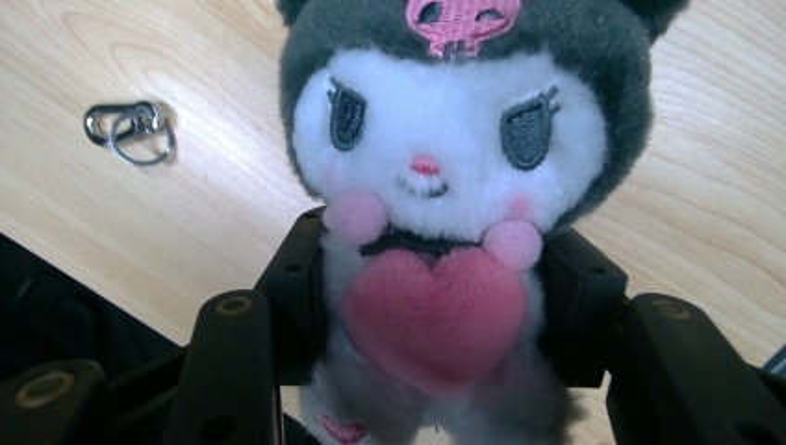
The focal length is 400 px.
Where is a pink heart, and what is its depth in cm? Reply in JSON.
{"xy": [432, 319], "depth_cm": 7.2}
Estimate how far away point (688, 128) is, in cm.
20.4
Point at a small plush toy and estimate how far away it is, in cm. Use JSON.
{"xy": [468, 108], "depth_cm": 6.7}
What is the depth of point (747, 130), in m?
0.202
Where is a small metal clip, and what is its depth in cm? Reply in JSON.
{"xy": [145, 119], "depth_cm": 21.8}
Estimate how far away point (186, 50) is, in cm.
21.6
